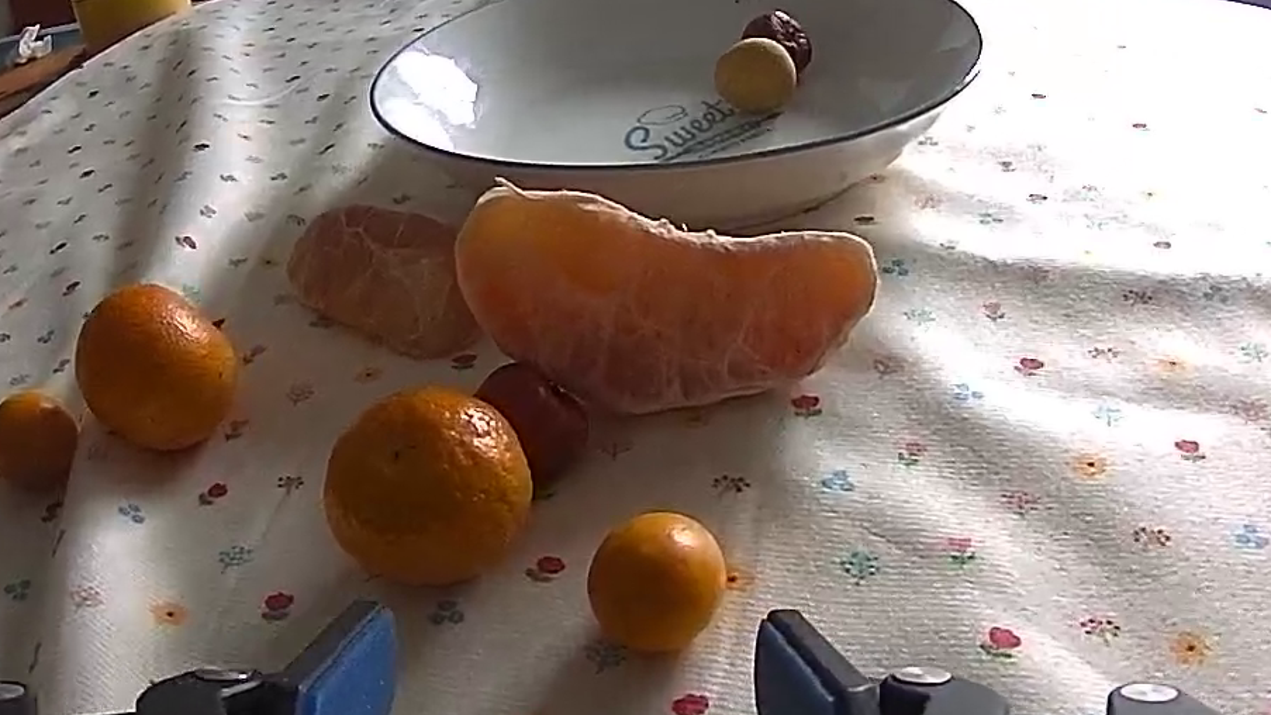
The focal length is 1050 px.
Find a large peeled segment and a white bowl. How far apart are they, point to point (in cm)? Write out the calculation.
Large peeled segment: at (639, 313), depth ~ 22.5 cm
White bowl: at (584, 83), depth ~ 40.0 cm
Difference across the image ~ 10.1 cm
Depth difference = 40.0 - 22.5 = 17.5 cm
Straight-line distance = sqrt(difference across the image**2 + depth difference**2) = sqrt(10.1**2 + 17.5**2) = 20.2 cm
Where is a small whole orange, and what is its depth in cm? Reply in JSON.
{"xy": [155, 369], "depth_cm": 23.8}
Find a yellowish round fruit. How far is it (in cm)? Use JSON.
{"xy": [756, 71], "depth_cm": 34.9}
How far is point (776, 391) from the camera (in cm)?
24.1
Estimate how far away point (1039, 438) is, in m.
0.213
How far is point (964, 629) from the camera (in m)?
0.176
